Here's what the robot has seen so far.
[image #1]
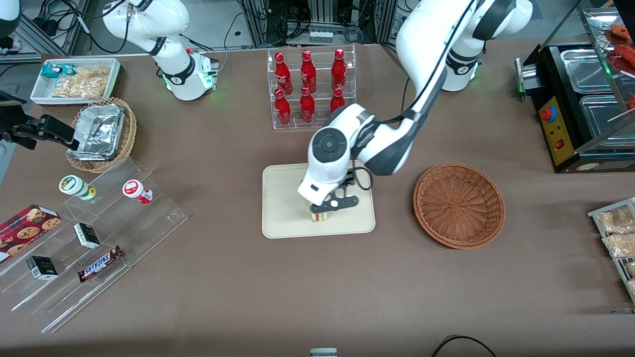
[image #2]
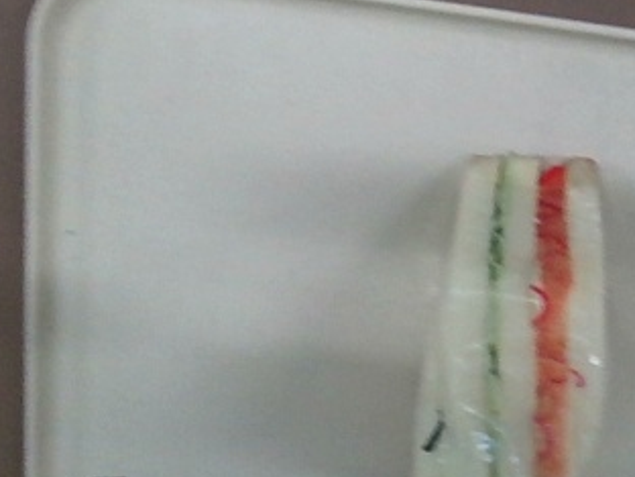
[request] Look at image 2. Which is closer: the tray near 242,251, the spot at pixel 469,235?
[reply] The spot at pixel 469,235.
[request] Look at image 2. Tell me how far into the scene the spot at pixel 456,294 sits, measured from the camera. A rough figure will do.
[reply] 240 mm.
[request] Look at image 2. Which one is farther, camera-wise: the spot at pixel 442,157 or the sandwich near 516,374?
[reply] The spot at pixel 442,157.
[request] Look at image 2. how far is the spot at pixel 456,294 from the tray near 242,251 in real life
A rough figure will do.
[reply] 104 mm.
